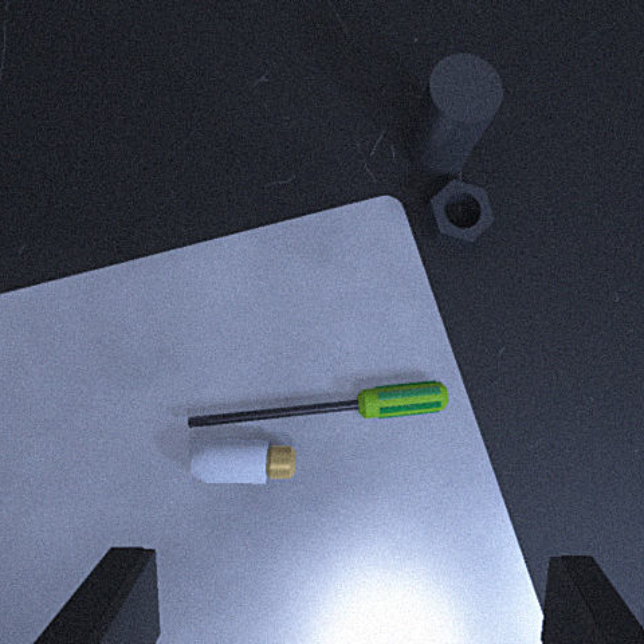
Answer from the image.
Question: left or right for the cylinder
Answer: Right.

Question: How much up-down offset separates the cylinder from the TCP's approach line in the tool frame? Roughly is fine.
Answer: Up 4 inches.

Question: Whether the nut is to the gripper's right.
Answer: Yes.

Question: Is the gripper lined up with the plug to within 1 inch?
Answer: No.

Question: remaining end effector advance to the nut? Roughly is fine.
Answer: Approximately 9 inches.

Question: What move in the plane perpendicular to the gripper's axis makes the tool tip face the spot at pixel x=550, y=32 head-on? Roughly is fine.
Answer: Right 5 inches; up 7 inches.

